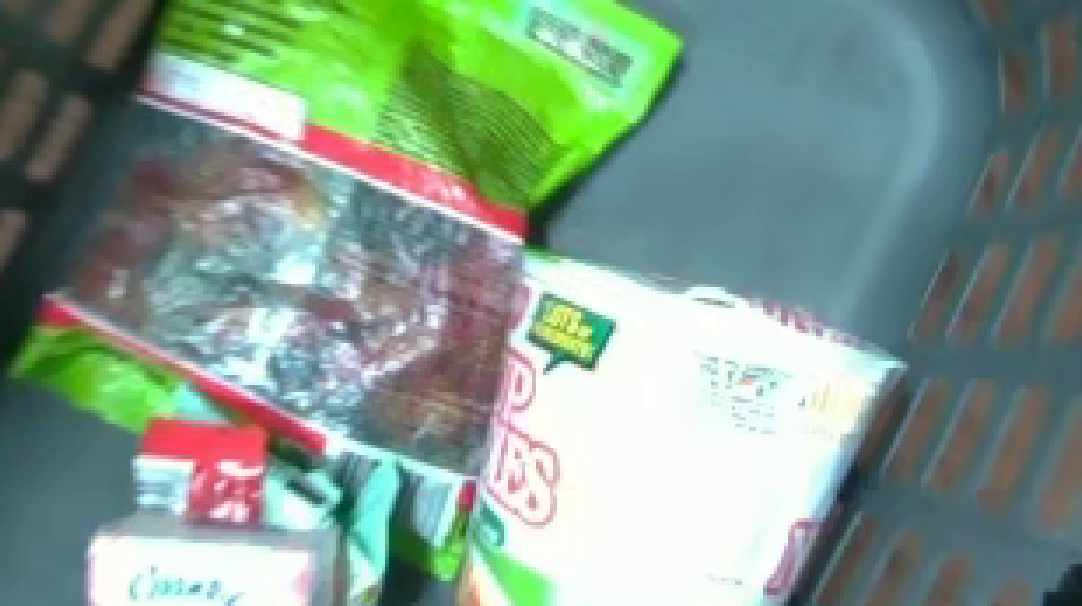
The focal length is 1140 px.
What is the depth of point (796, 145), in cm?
30.7
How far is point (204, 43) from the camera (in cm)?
30.1
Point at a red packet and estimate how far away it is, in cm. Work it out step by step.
Pixel: (197, 471)
Opposite edges: (134, 467), (260, 476)
Size in the image = √((260 − 134)² + (476 − 467)²) = 126 px
Real size ≈ 2.9 cm
Depth = focal length × real size ÷ size in the image = 1140 × 2.9 ÷ 126 = 26.2 cm
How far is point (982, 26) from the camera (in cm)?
29.3
